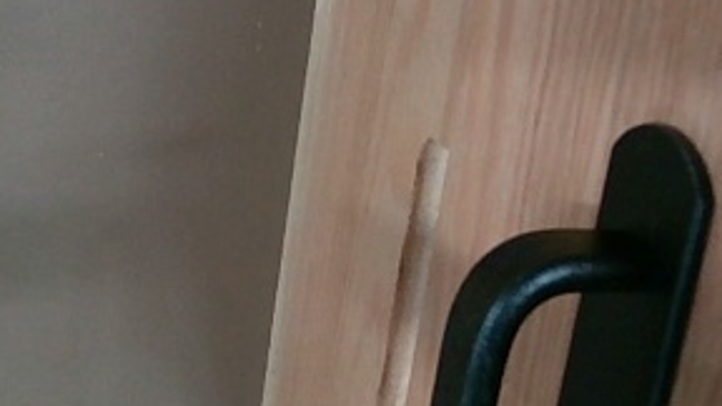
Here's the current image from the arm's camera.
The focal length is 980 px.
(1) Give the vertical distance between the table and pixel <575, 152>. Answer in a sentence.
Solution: Pixel <575, 152> is 22.8 cm above the table.
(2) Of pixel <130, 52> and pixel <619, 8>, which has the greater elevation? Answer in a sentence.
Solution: The one that's higher is pixel <619, 8>.
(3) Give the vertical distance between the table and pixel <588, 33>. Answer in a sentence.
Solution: Pixel <588, 33> is 22.5 cm above the table.
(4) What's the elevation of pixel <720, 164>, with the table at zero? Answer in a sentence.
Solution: Measured up from the table, pixel <720, 164> is at 27.4 cm.
